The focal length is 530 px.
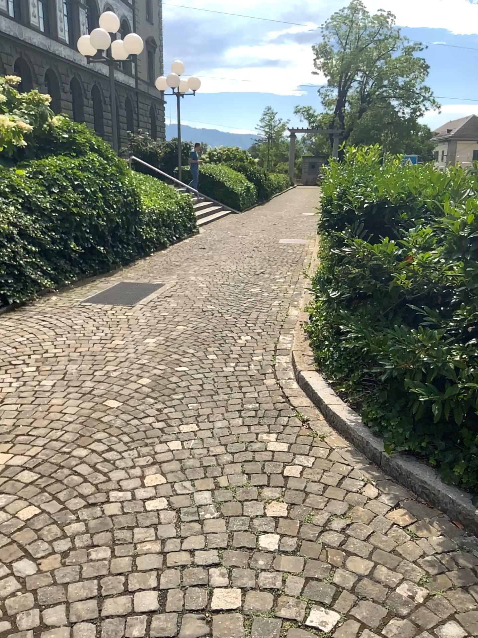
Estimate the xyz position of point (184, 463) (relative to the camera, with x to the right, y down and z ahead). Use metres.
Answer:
(-0.28, 0.79, 2.75)

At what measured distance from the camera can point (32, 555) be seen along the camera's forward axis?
203 cm

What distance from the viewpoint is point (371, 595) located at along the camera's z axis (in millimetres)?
1841

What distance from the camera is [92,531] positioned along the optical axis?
2.19 metres

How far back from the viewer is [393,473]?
259 cm

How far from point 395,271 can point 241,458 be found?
1.36 meters

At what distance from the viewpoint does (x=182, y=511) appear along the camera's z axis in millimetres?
2342

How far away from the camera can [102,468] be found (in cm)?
268

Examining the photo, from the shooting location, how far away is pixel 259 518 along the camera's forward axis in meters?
2.27

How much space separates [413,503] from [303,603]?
0.79 meters

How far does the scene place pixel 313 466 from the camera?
106 inches

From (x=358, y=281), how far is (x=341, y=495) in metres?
1.63

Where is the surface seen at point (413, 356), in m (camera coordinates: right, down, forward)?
(0.91, 0.23, 2.76)

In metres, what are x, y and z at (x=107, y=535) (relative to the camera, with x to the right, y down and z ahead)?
(-0.53, 0.91, 2.16)

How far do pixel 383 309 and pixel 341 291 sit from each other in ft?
1.85

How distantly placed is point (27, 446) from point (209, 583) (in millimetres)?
1461

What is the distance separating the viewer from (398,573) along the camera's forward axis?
1941 millimetres
